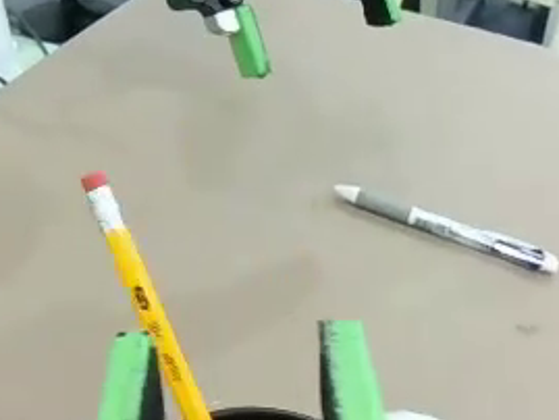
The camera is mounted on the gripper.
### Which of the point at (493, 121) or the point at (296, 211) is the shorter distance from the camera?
the point at (296, 211)

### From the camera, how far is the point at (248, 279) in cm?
40.1 cm

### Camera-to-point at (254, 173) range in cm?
47.6 cm

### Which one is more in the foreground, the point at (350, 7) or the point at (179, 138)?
the point at (179, 138)

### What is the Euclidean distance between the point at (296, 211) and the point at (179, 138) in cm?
10.5 cm

